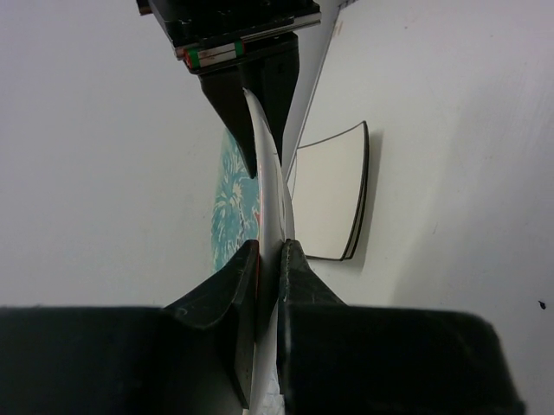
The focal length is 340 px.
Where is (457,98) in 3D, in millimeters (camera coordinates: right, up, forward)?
(217, 138, 408)

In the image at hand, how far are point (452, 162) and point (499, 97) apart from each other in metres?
0.08

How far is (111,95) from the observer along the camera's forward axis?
2.216 feet

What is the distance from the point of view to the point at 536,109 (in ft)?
1.06

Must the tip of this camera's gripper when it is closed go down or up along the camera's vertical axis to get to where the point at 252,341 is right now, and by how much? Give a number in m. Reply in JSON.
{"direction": "down", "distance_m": 0.028}

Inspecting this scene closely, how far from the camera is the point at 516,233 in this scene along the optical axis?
0.31 metres

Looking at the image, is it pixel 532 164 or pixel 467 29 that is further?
pixel 467 29

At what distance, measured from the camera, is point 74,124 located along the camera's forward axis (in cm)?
65.9

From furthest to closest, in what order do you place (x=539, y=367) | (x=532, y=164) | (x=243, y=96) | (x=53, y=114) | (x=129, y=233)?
(x=129, y=233), (x=53, y=114), (x=532, y=164), (x=539, y=367), (x=243, y=96)

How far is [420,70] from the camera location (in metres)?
0.48

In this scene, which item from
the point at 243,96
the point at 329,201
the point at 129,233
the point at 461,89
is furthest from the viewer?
the point at 129,233

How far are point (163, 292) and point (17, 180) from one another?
37.2 cm

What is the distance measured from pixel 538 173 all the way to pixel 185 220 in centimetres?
65.9

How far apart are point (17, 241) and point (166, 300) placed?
0.32 m

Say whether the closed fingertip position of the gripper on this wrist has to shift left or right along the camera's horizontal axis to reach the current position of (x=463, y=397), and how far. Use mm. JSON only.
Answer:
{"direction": "right", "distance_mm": 22}

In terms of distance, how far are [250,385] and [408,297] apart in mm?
342

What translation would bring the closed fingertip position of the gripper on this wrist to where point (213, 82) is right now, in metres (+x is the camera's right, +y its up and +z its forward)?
(-0.029, 0.084, 0.027)

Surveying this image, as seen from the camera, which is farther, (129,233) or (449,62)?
(129,233)

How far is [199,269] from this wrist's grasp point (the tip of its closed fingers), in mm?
703

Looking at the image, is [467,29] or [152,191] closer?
[467,29]

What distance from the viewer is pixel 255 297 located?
12.5 cm

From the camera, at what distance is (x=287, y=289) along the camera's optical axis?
0.09m

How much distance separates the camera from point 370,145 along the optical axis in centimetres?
54.0

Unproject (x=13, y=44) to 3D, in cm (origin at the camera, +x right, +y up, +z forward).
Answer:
(-47.8, 30.1, 60.1)

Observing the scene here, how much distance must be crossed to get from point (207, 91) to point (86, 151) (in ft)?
2.01

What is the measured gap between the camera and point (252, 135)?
20.6 cm

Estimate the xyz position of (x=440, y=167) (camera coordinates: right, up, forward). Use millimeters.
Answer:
(195, 54, 408)
